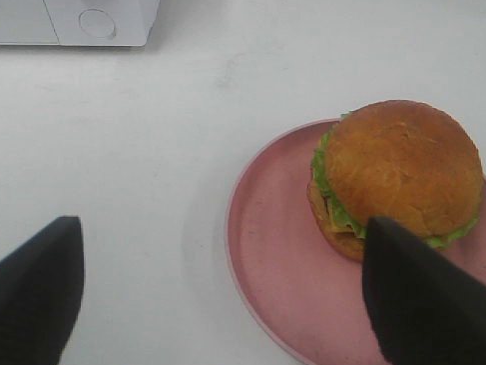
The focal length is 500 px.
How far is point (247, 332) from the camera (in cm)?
34.4
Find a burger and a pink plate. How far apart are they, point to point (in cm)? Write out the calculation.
Burger: at (399, 175), depth ≈ 30.4 cm
Pink plate: at (274, 241), depth ≈ 37.6 cm
Gap across the image ≈ 9.0 cm
Depth gap = 37.6 - 30.4 = 7.2 cm
Total distance = √(gap across the image² + depth gap²) = √(9.0² + 7.2²) = 11.5 cm
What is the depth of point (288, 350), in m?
0.308
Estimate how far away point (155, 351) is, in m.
0.339
